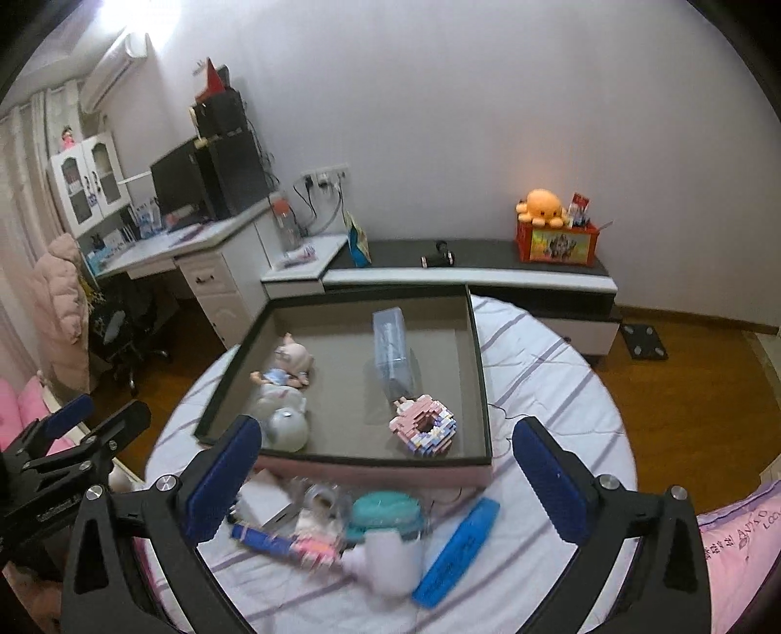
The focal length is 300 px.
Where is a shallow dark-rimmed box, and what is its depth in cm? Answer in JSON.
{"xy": [351, 447], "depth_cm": 27.6}
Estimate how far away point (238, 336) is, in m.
1.312
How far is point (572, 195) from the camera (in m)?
1.015
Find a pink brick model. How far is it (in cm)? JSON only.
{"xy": [424, 423], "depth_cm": 26.6}
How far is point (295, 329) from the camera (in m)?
0.433
